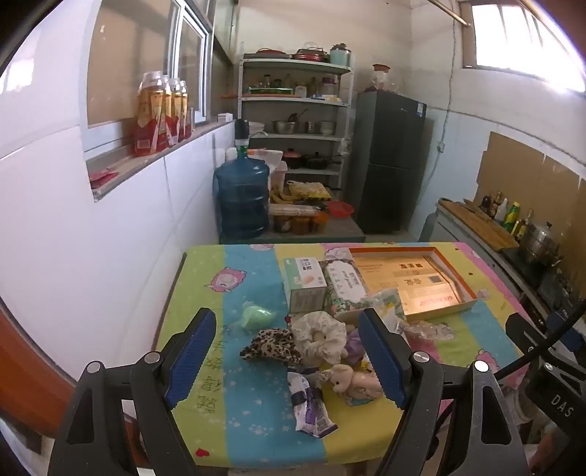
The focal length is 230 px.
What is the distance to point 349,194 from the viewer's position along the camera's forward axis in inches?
94.31

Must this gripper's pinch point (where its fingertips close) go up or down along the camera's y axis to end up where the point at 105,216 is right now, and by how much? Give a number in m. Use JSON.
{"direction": "up", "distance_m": 0.081}

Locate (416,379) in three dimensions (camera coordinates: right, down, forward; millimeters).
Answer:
(48, 48, 65)

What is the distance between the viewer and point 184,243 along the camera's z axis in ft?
1.947

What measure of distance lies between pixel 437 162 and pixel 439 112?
54.9 centimetres

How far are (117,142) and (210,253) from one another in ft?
1.199

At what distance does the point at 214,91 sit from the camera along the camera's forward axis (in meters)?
1.410

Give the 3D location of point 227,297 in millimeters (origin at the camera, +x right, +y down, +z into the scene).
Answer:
(-127, 96, 448)

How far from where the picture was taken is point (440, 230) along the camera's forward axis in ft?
4.275

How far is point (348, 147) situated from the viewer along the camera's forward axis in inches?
76.15

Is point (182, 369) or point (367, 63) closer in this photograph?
point (182, 369)

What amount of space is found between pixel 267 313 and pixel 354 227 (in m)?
1.067

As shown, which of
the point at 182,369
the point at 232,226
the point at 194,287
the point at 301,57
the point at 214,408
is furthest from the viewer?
the point at 301,57

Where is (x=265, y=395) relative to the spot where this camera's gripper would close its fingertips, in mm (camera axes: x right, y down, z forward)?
(-34, 181, 155)

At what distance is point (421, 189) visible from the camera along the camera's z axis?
2124 millimetres

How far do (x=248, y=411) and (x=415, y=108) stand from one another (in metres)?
2.348

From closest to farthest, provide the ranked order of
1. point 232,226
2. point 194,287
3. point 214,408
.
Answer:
point 214,408
point 194,287
point 232,226

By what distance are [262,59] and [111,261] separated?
6.562ft

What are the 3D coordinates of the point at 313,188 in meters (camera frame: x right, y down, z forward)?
(0.184, -0.474, 1.663)

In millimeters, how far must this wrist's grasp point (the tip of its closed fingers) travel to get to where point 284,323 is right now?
289

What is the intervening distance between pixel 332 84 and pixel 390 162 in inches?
39.59

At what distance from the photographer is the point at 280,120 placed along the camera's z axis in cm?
204.1

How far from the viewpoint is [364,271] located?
1.736 feet

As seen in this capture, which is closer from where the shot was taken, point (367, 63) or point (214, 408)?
point (214, 408)

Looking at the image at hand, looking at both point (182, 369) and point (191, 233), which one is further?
point (191, 233)

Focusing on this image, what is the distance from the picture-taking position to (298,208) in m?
1.204

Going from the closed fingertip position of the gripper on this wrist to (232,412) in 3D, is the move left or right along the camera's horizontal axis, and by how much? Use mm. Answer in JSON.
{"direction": "left", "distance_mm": 82}
